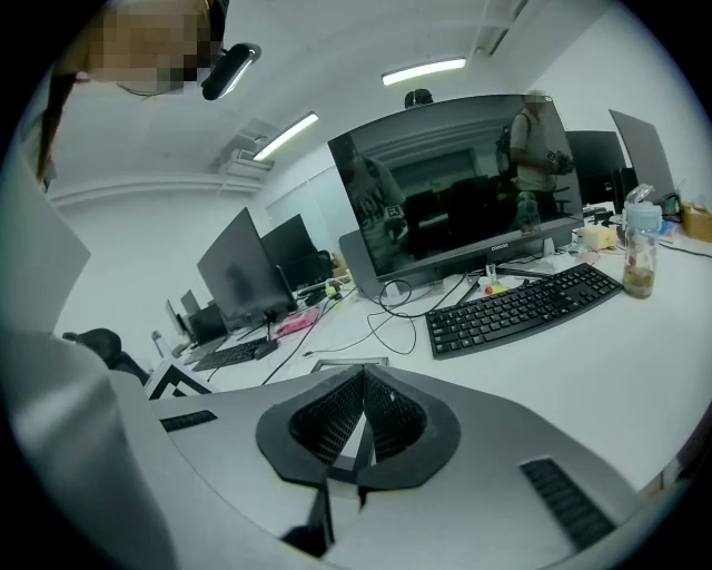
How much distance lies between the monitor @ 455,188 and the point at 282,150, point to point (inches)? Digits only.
145.9
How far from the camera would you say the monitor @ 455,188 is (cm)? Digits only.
29.8
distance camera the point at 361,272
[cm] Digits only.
56.4
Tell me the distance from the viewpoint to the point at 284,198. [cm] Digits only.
290.5
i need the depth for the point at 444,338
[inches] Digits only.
10.3
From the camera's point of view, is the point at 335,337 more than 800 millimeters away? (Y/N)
N
